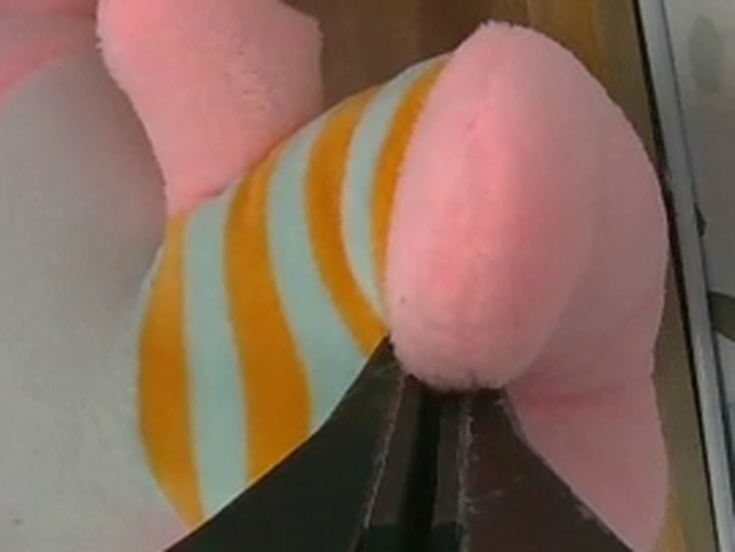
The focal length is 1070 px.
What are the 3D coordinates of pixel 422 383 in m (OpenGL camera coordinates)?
(0.006, -0.012, -0.122)

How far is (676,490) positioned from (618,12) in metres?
0.098

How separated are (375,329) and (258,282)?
2.2 centimetres

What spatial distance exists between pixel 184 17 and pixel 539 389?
2.94 inches

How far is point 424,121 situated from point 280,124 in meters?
0.047

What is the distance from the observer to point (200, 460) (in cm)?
15.6

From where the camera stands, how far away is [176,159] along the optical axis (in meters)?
0.164

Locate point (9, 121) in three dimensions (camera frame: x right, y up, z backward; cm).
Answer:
(-5.5, 2.4, -17.0)

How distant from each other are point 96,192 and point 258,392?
4.4cm

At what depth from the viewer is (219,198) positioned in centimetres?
16.0

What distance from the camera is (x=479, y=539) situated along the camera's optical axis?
82mm

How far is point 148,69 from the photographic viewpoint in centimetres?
16.0

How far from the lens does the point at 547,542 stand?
8.0cm

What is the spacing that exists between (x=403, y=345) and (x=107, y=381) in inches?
2.50

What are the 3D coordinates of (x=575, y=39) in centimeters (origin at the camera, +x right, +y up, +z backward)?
(3.7, 4.3, -18.7)

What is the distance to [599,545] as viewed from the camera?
8.0 centimetres

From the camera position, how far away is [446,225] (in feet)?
0.367

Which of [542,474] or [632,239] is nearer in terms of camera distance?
[542,474]

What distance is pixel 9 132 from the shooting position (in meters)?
0.170
